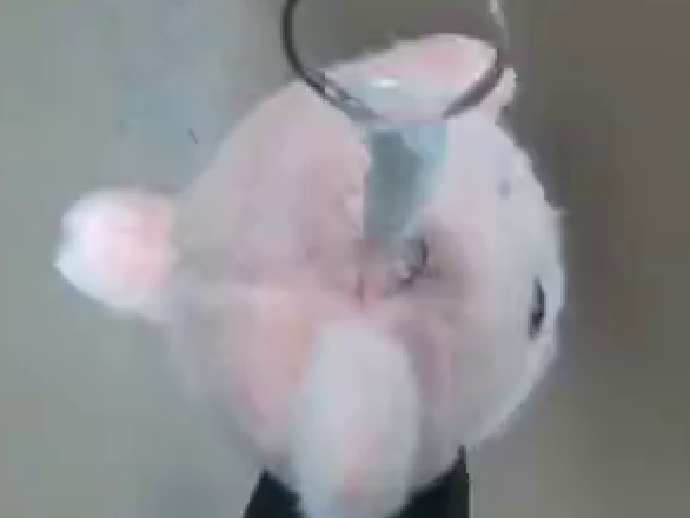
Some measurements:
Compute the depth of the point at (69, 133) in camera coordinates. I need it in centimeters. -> 43.3 centimeters
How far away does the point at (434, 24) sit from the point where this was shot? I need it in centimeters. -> 43.3 centimeters
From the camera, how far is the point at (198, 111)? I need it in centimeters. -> 43.4 centimeters
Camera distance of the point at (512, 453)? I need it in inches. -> 18.2 inches
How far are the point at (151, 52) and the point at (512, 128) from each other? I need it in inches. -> 6.9 inches
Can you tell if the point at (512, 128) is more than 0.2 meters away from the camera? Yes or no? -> Yes
